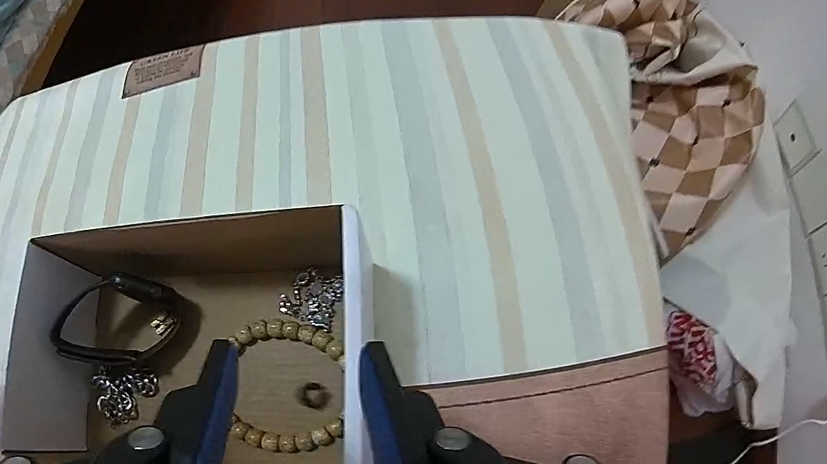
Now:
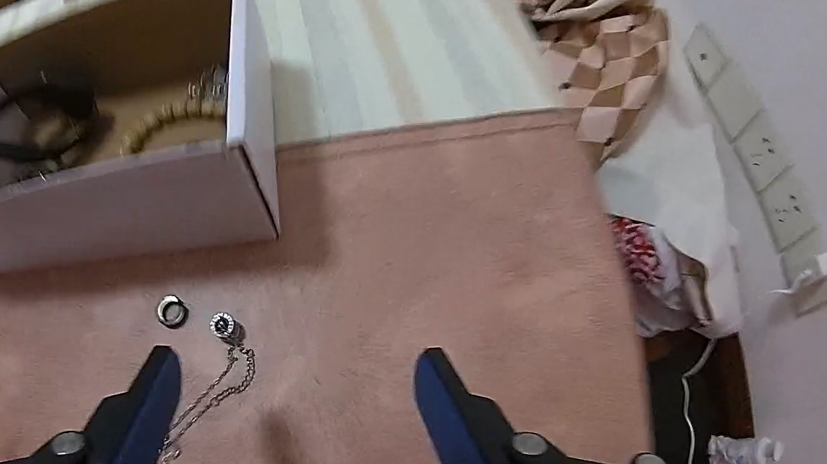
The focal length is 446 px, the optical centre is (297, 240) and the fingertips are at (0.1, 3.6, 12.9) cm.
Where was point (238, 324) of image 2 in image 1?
out of view
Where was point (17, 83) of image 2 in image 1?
[91, 266]
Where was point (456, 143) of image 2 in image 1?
[551, 396]
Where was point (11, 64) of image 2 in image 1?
[82, 248]
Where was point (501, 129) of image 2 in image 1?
[597, 380]
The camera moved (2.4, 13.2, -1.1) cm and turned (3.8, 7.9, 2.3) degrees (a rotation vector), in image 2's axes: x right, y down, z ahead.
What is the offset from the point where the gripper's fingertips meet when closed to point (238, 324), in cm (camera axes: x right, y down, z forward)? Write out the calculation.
In image 1: out of view, so can't triangulate
Estimated depth: about 18.1 cm
Right of the camera = (x - centre x) * depth / focal length = (238 - 297) * 18.1 / 446 = -2.4 cm
Down from the camera = (y - centre y) * depth / focal length = (324 - 240) * 18.1 / 446 = 3.4 cm
Offset = (right, down, depth) - fingertips = (-2.4, 3.4, 18.1) - (0.1, 3.6, 12.9) = (-2.5, -0.2, 5.2) cm
Would the fingertips close on that exact spot? no
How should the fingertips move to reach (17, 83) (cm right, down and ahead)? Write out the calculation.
In image 1: (91, 266)
Lens distortion: too large to triangulate
Estimated depth: about 22.6 cm
Right of the camera: about -17.5 cm
Down from the camera: about -9.8 cm
Offset = (right, down, depth) - fingertips = (-17.5, -9.8, 22.6) - (0.1, 3.6, 12.9) = (-17.6, -13.4, 9.7) cm
Would the fingertips close on that exact spot? no
